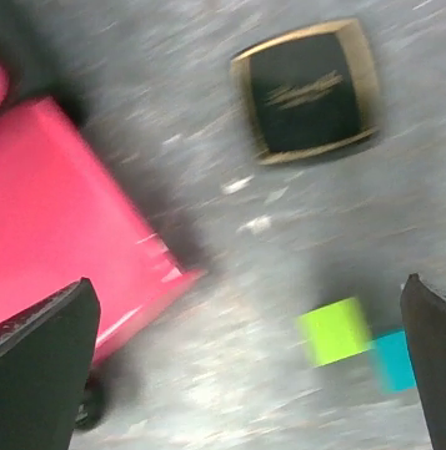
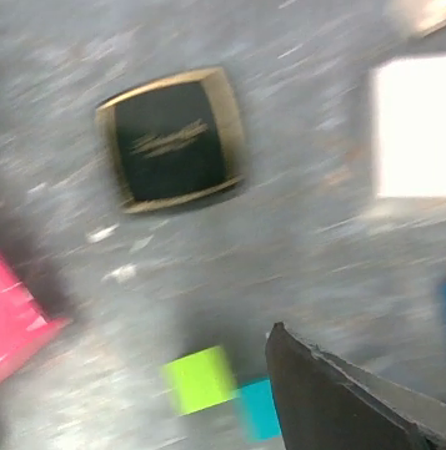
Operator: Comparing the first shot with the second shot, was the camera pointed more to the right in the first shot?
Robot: No
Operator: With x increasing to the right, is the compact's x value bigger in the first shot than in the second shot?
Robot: Yes
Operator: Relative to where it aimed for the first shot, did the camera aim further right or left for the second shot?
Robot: Right
